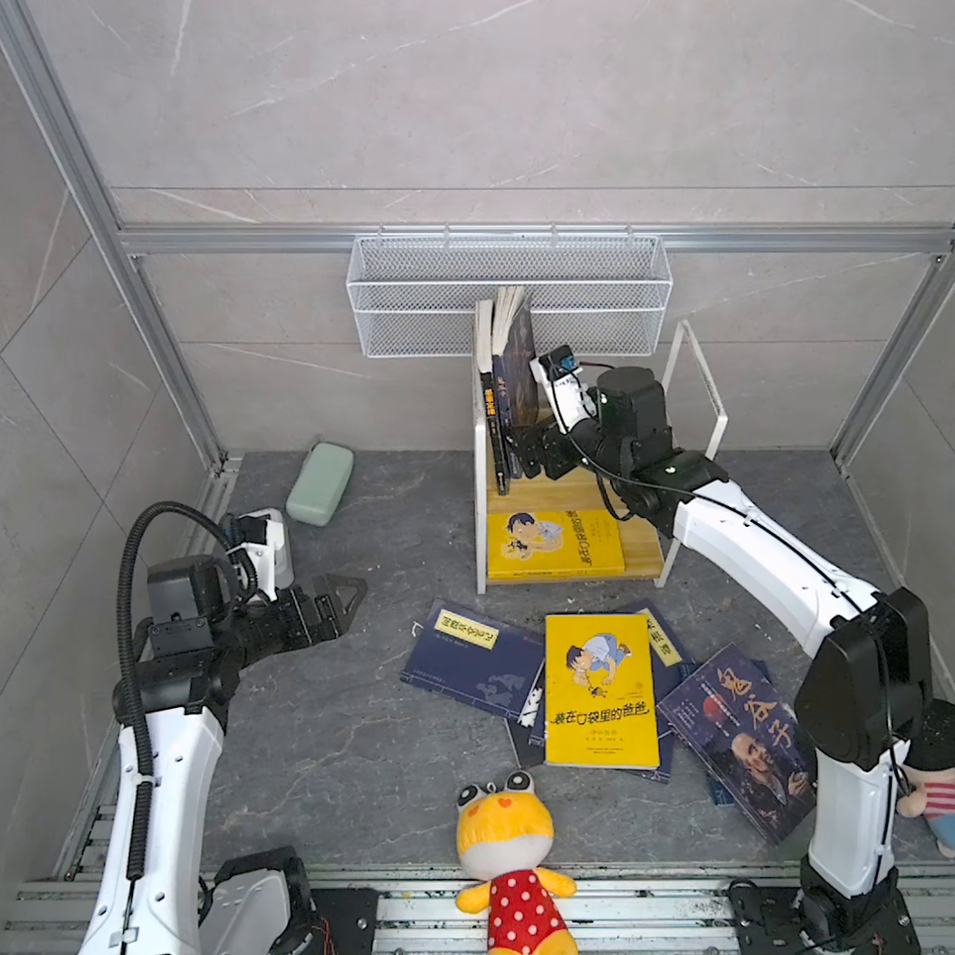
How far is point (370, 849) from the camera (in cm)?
80.4
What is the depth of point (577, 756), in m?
0.84
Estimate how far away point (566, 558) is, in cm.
102.5
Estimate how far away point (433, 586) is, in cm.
105.2
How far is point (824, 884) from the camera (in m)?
0.66
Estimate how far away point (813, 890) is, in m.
0.67
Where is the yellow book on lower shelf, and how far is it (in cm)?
(556, 542), 104.6 cm
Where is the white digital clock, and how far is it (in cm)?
(262, 544), 68.8 cm
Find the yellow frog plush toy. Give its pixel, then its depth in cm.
(507, 832), 74.3 cm
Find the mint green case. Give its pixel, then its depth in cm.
(317, 492), 113.1 cm
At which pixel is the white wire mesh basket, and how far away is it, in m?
(408, 305), 0.904 m
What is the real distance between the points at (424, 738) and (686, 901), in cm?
37.4
